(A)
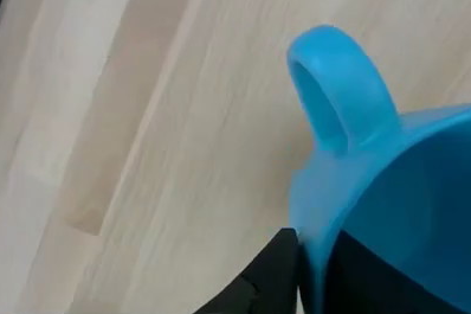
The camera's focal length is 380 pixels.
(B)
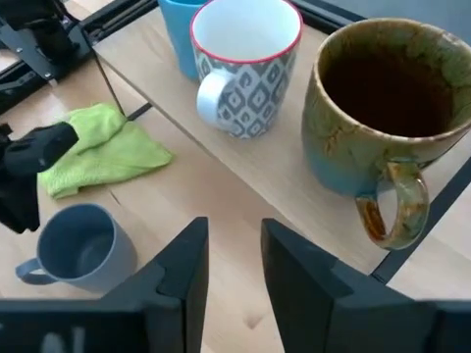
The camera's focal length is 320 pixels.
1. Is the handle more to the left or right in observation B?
Right.
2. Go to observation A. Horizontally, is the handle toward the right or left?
Right.
